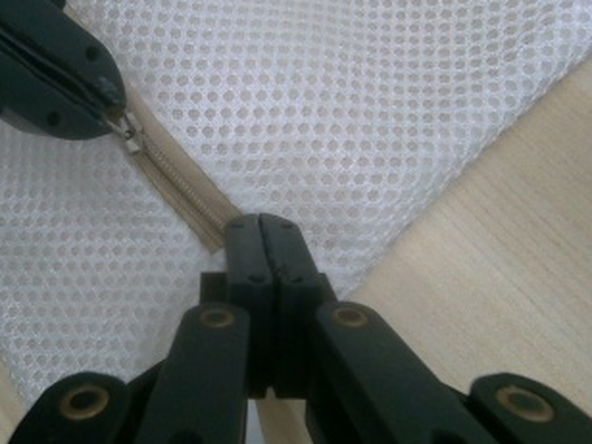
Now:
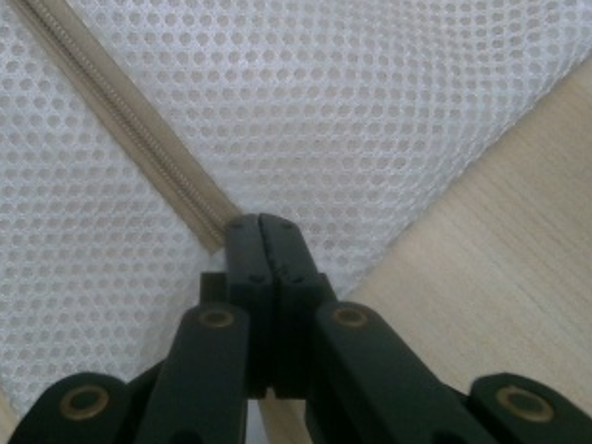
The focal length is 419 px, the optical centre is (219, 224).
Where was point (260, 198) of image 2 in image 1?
[261, 198]
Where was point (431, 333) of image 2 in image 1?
[430, 335]
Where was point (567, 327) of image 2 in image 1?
[567, 330]
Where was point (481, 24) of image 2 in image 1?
[477, 28]
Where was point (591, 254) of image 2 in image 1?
[590, 258]
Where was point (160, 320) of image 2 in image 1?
[160, 318]
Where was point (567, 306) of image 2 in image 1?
[567, 309]
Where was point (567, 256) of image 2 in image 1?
[567, 259]
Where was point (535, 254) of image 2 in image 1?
[535, 257]
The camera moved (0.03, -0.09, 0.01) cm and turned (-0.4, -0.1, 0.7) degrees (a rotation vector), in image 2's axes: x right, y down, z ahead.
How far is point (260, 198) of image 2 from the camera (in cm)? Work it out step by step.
In image 1: (261, 198)
Lens distortion: small
Corrected for the turn = (261, 198) rotated by (0.4, 0.1, -0.7) degrees = (261, 195)
Parallax in y = 195 - 198 = -3 px, too small to triangulate
Depth ≈ 9.8 cm
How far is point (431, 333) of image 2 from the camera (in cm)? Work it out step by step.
In image 1: (430, 335)
Lens distortion: small
Corrected for the turn = (430, 335) rotated by (0.4, 0.1, -0.7) degrees = (432, 329)
Parallax in y = 329 - 333 = -4 px, too small to triangulate
Depth ≈ 10.3 cm
